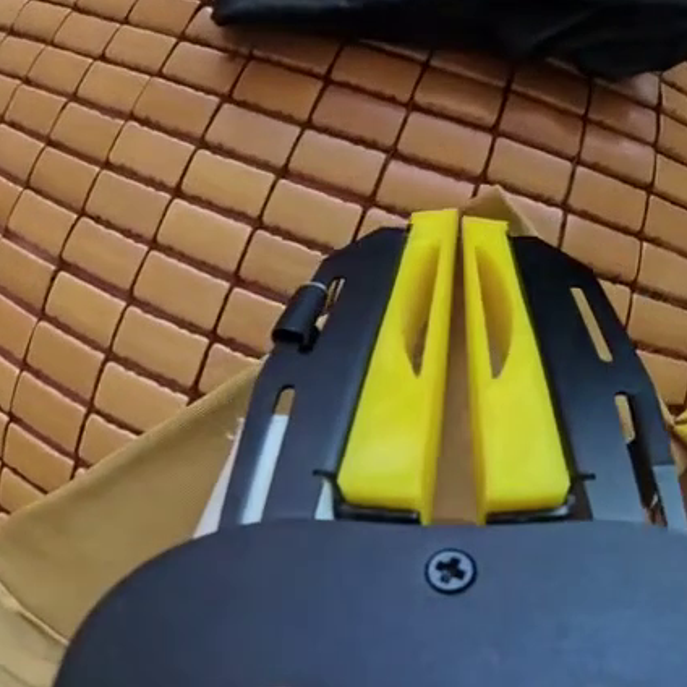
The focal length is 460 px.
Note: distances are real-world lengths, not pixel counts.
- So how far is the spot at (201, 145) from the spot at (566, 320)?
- Approximately 158 millimetres
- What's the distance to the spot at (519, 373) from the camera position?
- Approximately 78 millimetres
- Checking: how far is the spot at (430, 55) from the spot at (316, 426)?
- Approximately 168 millimetres
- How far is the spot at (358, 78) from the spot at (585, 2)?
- Approximately 101 millimetres
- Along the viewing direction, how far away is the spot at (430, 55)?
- Approximately 168 millimetres
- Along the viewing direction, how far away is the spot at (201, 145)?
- Approximately 175 millimetres
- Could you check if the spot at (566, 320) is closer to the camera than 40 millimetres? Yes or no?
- No
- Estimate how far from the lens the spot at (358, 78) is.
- Approximately 170 millimetres
